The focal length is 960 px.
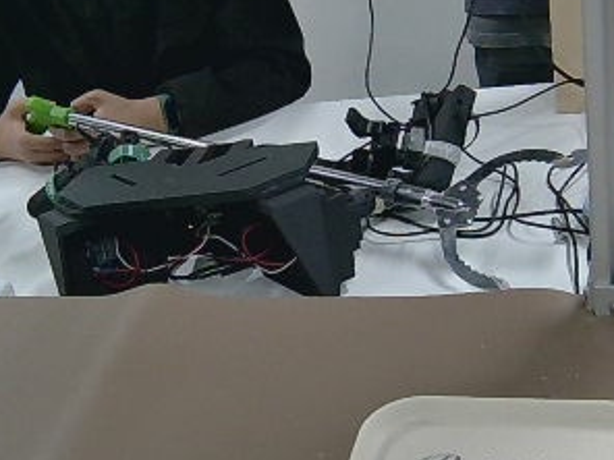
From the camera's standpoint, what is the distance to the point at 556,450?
50.7cm

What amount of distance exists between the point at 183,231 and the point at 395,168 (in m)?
0.243

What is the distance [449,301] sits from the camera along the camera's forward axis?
65.8cm

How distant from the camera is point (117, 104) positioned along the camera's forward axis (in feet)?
4.427

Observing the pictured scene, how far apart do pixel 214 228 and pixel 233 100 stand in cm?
52.9

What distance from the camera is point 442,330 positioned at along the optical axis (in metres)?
0.629

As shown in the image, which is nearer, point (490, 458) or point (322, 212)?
point (490, 458)

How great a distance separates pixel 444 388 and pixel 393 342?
6.4 cm

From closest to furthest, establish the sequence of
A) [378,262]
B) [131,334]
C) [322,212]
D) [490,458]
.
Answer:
[490,458] → [131,334] → [322,212] → [378,262]

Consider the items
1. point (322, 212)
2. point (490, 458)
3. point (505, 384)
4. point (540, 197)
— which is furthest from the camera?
point (540, 197)

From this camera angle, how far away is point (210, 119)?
1.386m

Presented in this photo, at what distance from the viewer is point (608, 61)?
53.7 centimetres

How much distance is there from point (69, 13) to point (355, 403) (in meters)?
1.128

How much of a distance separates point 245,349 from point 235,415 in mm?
74

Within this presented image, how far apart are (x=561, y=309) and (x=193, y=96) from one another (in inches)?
33.84

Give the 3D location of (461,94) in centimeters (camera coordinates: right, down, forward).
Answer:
(16.2, -14.3, 102.9)

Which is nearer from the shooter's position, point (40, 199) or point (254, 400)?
point (254, 400)

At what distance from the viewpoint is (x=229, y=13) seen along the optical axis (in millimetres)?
1469

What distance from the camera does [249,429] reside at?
22.43 inches

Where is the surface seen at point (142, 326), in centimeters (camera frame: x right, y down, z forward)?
(-12.2, 7.2, 70.4)

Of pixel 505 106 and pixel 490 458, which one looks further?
pixel 505 106

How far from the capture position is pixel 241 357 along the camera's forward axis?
2.104 ft

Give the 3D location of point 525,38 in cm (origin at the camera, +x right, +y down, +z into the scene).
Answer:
(35.2, -31.0, 158.6)
